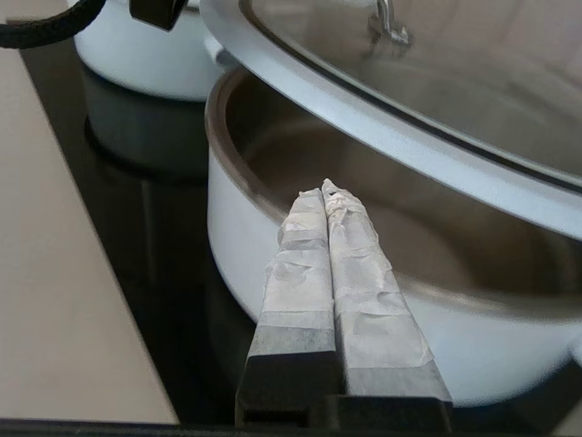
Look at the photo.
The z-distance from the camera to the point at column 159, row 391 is 21.4 centimeters.
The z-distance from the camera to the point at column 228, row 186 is 21.7 centimeters.
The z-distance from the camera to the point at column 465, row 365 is 19.8 centimeters.
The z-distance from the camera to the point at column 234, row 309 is 26.0 centimeters.
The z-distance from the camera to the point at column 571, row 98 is 35.8 centimeters.
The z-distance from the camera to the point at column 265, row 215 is 19.4 centimeters.
